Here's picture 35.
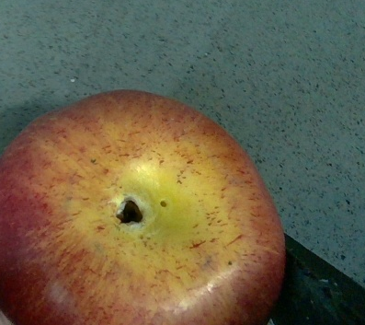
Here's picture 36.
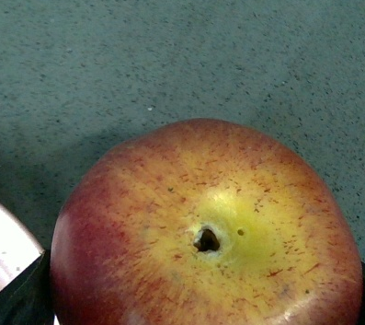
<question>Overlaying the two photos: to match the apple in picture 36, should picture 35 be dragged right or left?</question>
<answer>right</answer>
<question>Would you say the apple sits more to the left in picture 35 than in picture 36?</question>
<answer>yes</answer>
